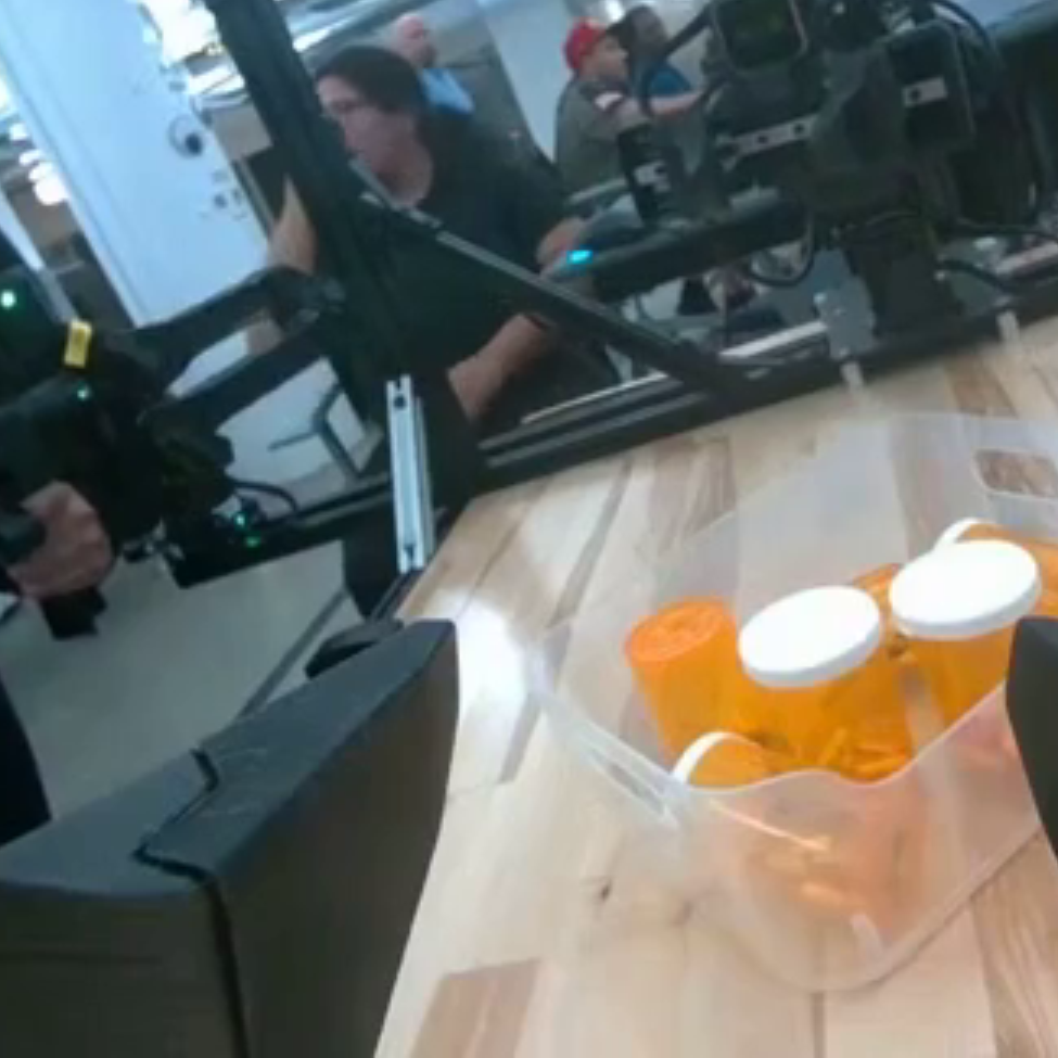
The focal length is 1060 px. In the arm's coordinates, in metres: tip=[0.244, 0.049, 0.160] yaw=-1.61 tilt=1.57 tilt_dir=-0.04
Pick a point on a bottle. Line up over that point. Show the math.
Bottle: at (968, 587)
Spot straight below the gripper: below the picture
Gap right in the picture ≈ 0.055 m
Gap up in the picture ≈ 0.186 m
Picture right, in the arm's axes = (cos(yaw), sin(yaw)) = (cos(-1.61), sin(-1.61)) = (-0.039, -0.999)
Picture up, in the arm's axes = (-sin(yaw), cos(yaw)) = (0.999, -0.039)
Move = gap right × picture right + gap up × picture up = 0.055 × (-0.039, -0.999) + 0.186 × (0.999, -0.039) = (0.184, -0.062) m
Target = tip + move = (0.244, 0.049) + (0.184, -0.062) = (0.428, -0.013) m
Length of the move = √(0.184² + (-0.062)²) = 0.194 m
Already lined up (within 0.02 m)? 0.194 ≥ 0.02, so no
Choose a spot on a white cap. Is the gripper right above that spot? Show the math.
White cap: at (808, 639)
Spot straight below the gripper: below the picture
Gap right in the picture ≈ 0.006 m
Gap up in the picture ≈ 0.184 m
Picture right, in the arm's axes = (cos(yaw), sin(yaw)) = (cos(-1.61), sin(-1.61)) = (-0.039, -0.999)
Picture up, in the arm's axes = (-sin(yaw), cos(yaw)) = (0.999, -0.039)
Move = gap right × picture right + gap up × picture up = 0.006 × (-0.039, -0.999) + 0.184 × (0.999, -0.039) = (0.184, -0.013) m
Target = tip + move = (0.244, 0.049) + (0.184, -0.013) = (0.428, 0.036) m
Length of the move = √(0.184² + (-0.013)²) = 0.184 m
Lined up (within 0.02 m)? 0.184 ≥ 0.02, so no
